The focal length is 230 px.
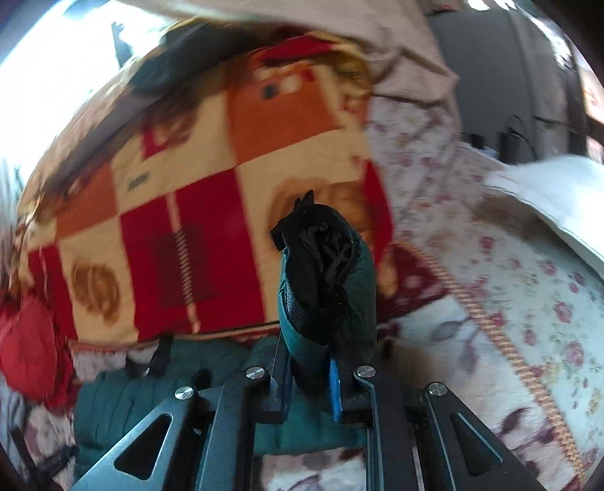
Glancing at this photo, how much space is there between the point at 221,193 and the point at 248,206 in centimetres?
5.5

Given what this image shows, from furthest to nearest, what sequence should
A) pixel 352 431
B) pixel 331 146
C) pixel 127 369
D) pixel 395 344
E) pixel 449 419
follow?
pixel 127 369 > pixel 331 146 > pixel 395 344 > pixel 352 431 > pixel 449 419

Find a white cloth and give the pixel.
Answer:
[558,196]

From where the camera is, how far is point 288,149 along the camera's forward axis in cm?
33.7

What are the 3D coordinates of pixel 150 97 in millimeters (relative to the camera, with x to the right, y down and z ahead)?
(-294, -325, 280)

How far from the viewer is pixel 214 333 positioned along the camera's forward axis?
0.373m

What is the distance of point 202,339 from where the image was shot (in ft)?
1.222

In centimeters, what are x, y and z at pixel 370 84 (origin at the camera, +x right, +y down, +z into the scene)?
(12.8, -35.4, 33.3)

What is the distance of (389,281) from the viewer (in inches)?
11.72

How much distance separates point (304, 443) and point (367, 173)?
1.227 feet

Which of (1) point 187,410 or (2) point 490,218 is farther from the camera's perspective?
(2) point 490,218

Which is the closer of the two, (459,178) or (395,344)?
(395,344)

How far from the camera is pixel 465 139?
0.444m

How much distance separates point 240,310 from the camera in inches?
14.63

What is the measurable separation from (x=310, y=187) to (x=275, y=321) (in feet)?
0.717

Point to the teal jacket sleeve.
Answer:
[324,272]

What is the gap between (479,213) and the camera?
0.925ft

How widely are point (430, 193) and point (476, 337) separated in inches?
10.88

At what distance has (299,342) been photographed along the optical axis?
0.275ft
